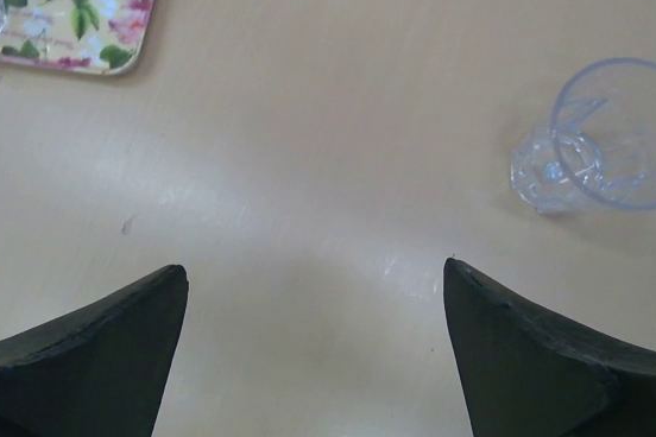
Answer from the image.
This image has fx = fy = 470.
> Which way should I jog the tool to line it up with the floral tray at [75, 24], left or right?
Left
